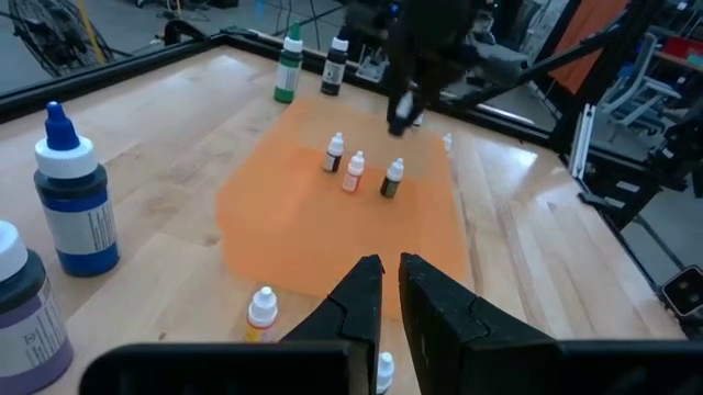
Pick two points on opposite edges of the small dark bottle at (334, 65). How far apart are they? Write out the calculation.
Actual span ≈ 9.8 cm
Edges: (328, 94), (341, 39)
Span in pixels = √((341 − 328)² + (94 − 39)²) = 57 px
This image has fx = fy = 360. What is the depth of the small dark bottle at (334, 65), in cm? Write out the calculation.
Depth = focal length × actual span ÷ span in pixels = 360 × 9.8 ÷ 57 = 61.9 cm
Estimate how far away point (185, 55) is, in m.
0.616
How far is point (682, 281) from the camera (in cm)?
38.5
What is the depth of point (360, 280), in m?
0.084
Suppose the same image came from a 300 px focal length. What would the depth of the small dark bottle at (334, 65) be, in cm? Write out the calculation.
Depth = focal length × actual span ÷ span in pixels = 300 × 9.8 ÷ 57 = 51.6 cm
